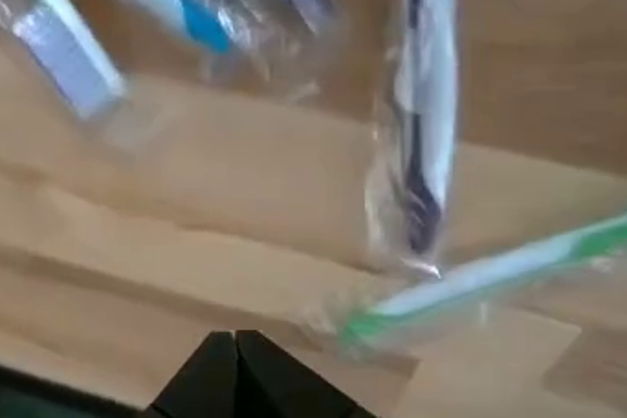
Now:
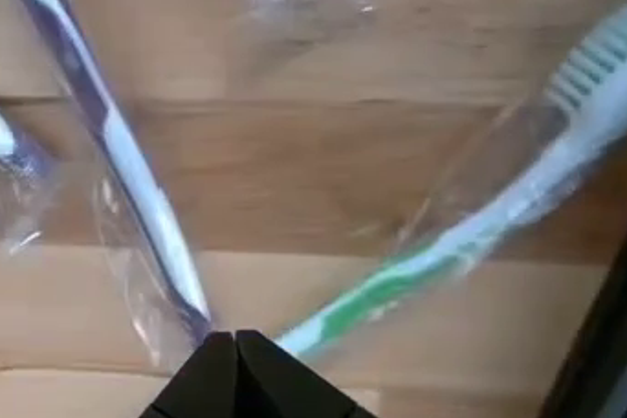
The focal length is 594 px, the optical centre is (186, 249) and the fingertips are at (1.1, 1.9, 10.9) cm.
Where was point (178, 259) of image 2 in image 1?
[439, 143]
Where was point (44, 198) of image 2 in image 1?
[317, 52]
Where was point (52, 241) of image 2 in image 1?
[311, 99]
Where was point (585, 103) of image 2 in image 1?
out of view
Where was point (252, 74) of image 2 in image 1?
out of view
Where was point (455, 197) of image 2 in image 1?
out of view
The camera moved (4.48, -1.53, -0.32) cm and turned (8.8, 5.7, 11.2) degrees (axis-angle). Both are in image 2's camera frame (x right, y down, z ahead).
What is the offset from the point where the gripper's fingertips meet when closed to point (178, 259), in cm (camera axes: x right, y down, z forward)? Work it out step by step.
Match in image 1: (439, 143)
Lens distortion: small
Corrected for the turn = (439, 143) rotated by (-8.8, -5.7, -11.2) degrees = (353, 198)
Parallax in x = 353 - 178 = 175 px
Pixels from centre = 353 - 186 = 167 px
Depth = (focal length * move right - pixels from centre * move ahead) / parallax = (594 * 4.48 - 167 * (-0.32)) / 175 = (2661.12 - (-53.44)) / 175 = 2714.56 / 175 = 15.5 cm
Right of the camera = (x - centre x) * depth / focal length = (178 - 186) * 15.5 / 594 = -0.2 cm
Down from the camera = (y - centre y) * depth / focal length = (259 - 249) * 15.5 / 594 = 0.3 cm
From the fingertips = (right, down, depth) - fingertips = (-0.2, 0.3, 15.5) - (1.1, 1.9, 10.9) = (-1.3, -1.6, 4.6) cm
Between the fingers? no
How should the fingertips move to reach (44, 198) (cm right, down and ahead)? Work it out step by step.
Match in image 1: (317, 52)
Lens distortion: small
Corrected for the turn = (317, 52) rotated by (-8.8, -5.7, -11.2) degrees = (223, 136)
Parallax in x = 223 - 44 = 179 px
Pixels from centre = 223 - 186 = 37 px
Depth = (focal length * move right - pixels from centre * move ahead) / parallax = (594 * 4.48 - 37 * (-0.32)) / 179 = (2661.12 - (-11.84)) / 179 = 2672.96 / 179 = 14.9 cm
Right of the camera = (x - centre x) * depth / focal length = (44 - 186) * 14.9 / 594 = -3.6 cm
Down from the camera = (y - centre y) * depth / focal length = (198 - 249) * 14.9 / 594 = -1.3 cm
From the fingertips = (right, down, depth) - fingertips = (-3.6, -1.3, 14.9) - (1.1, 1.9, 10.9) = (-4.7, -3.2, 4.0) cm
Between the fingers? no
